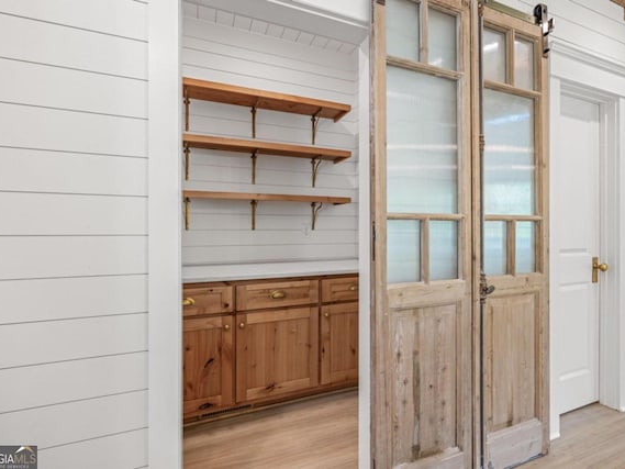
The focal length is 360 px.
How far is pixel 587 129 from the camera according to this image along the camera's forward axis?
2463 mm

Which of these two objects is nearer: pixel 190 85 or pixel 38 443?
pixel 38 443

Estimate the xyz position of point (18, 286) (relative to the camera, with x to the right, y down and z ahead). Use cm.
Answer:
(-94, 16, 116)

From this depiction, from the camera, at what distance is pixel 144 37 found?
1.28 meters

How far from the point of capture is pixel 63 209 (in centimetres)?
120

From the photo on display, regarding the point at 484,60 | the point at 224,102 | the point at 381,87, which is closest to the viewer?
the point at 381,87

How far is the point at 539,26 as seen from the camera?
6.33ft

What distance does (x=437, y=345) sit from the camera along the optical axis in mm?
1644

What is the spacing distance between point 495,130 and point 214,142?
5.73 feet

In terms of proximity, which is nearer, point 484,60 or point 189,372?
point 484,60

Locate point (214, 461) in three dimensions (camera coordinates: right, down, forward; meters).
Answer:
(-0.52, 1.21, 1.91)

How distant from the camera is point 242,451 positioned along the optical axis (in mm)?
1998

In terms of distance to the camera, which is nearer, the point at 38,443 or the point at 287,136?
the point at 38,443

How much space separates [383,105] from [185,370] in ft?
6.04

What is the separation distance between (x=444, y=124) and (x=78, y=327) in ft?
5.64

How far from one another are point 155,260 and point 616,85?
121 inches

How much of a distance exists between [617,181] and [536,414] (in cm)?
168

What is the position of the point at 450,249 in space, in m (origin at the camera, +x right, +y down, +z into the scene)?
(0.67, 0.07, 1.72)

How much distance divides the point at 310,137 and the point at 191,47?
3.64 feet

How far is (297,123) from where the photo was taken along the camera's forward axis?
3.02 m

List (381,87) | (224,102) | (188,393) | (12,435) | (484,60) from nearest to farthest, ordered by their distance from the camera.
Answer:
(12,435), (381,87), (484,60), (188,393), (224,102)

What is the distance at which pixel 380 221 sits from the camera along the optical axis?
4.91 feet

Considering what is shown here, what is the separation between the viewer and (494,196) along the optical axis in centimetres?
183
